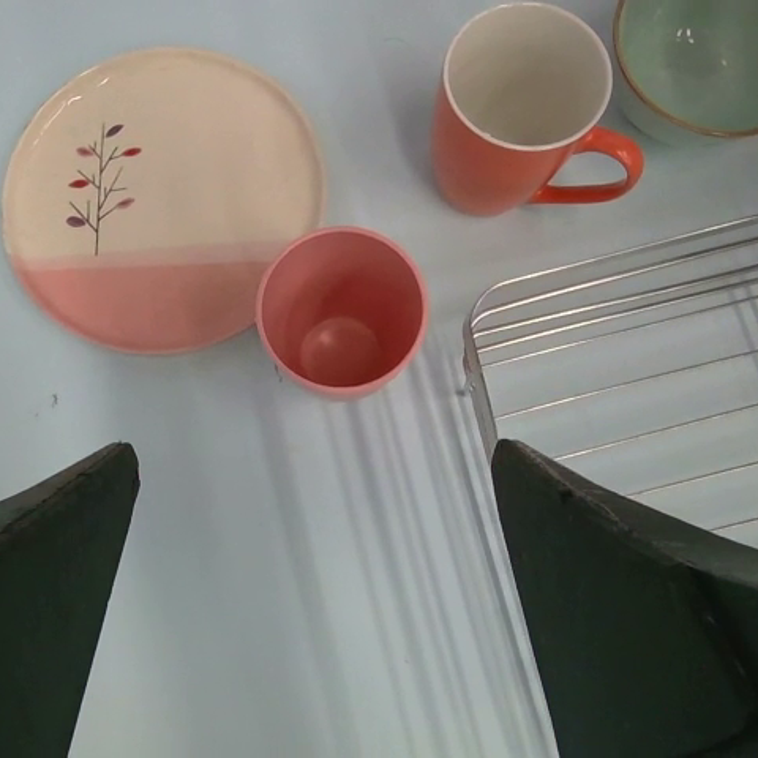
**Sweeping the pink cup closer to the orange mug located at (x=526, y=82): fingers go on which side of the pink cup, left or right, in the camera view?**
Left.

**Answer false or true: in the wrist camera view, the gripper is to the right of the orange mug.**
False.

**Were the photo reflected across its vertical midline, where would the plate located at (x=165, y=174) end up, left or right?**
Right.

